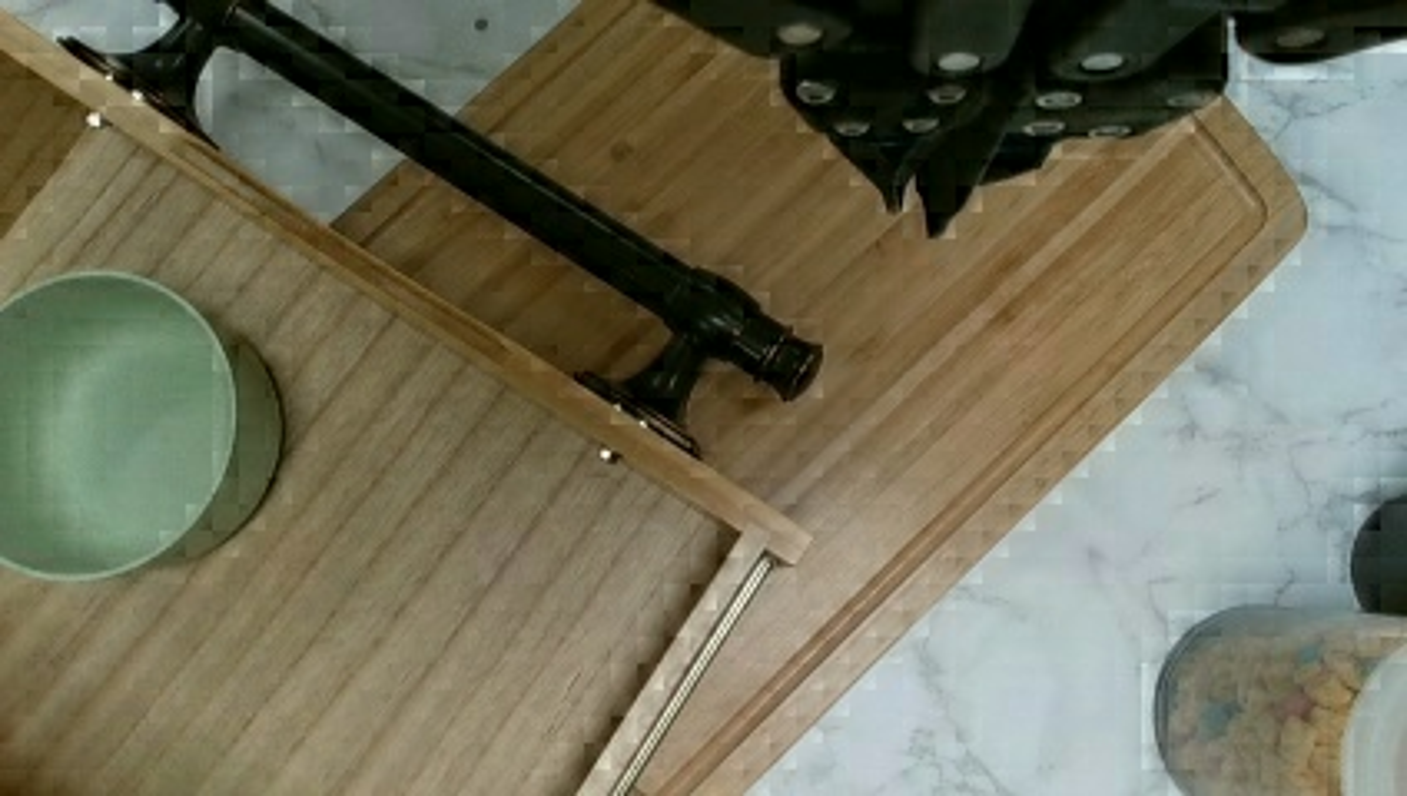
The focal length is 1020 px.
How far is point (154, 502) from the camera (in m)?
0.408
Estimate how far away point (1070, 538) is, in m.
0.430
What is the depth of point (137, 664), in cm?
41.1
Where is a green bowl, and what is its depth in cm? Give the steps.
Pixel: (137, 399)
Edges: (141, 280), (141, 565)
Apparent size = 565 - 280 = 285 px
Actual size ~ 11.1 cm
Depth = focal length * actual size / apparent size = 1020 * 11.1 / 285 = 39.7 cm
